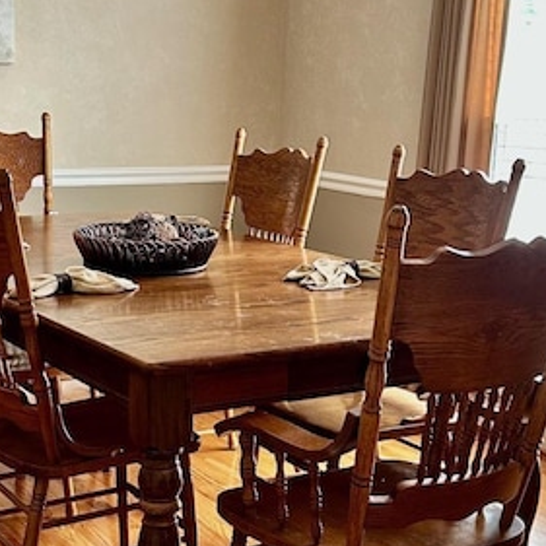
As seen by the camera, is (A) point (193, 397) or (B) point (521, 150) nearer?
(A) point (193, 397)

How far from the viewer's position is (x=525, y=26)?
158 inches

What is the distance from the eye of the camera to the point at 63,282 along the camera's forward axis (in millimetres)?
2656

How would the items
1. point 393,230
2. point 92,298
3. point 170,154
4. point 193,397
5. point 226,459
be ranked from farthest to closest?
point 170,154, point 226,459, point 92,298, point 193,397, point 393,230

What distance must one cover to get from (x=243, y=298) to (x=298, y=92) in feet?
8.78

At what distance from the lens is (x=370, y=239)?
190 inches

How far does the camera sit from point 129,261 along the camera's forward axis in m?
2.83

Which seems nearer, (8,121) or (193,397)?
(193,397)

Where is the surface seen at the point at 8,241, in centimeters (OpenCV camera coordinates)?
(-52, -6, 226)

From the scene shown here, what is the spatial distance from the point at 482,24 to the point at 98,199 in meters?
1.81

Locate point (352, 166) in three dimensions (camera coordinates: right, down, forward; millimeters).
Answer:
(334, -451, 4856)

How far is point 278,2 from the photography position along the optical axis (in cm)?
520

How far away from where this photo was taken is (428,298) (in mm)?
1860

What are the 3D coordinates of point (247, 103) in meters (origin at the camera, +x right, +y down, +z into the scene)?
(-0.12, -0.77, 5.22)

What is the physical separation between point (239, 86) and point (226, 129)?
20 cm

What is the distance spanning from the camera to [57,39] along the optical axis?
4.67m

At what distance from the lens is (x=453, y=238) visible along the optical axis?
3066mm

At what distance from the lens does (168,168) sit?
5058 mm

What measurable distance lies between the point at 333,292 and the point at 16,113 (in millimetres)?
2330

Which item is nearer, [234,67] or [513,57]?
[513,57]

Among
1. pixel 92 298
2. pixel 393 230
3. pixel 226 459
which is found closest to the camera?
pixel 393 230

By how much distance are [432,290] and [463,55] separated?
95.3 inches

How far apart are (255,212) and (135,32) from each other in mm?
1340
